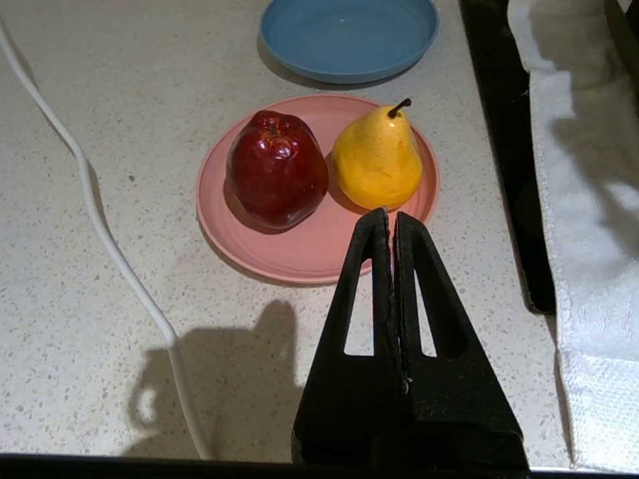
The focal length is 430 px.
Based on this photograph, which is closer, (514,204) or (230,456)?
(230,456)

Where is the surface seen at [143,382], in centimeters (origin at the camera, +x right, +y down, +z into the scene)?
(-12.1, 9.9, 30.4)

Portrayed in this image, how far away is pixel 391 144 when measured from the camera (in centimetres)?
30.6

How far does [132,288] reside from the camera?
34.4 centimetres

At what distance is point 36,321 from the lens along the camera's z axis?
0.335m

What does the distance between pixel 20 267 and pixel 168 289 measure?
0.126 meters

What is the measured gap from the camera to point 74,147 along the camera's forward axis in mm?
429

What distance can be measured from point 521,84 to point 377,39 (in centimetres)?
16.9

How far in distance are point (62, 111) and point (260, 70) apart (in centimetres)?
20.9

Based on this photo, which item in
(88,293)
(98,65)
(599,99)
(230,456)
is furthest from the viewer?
(98,65)

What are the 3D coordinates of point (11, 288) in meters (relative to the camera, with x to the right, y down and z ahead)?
(-0.241, 0.039, 0.351)

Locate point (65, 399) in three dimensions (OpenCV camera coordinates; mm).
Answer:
(-172, 109, 302)

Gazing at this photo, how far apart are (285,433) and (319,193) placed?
0.555ft

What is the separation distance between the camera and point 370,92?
0.455m

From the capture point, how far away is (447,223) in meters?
0.359

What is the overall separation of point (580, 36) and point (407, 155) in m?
0.312

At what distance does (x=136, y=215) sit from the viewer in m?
0.384

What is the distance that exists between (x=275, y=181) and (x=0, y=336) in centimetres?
23.4

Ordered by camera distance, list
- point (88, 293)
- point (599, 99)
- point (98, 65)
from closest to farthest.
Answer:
point (88, 293) → point (599, 99) → point (98, 65)

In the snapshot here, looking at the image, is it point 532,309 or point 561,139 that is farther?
point 561,139

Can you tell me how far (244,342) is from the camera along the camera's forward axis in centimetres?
31.5

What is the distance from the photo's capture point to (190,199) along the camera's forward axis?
1.280ft

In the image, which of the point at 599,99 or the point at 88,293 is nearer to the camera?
the point at 88,293
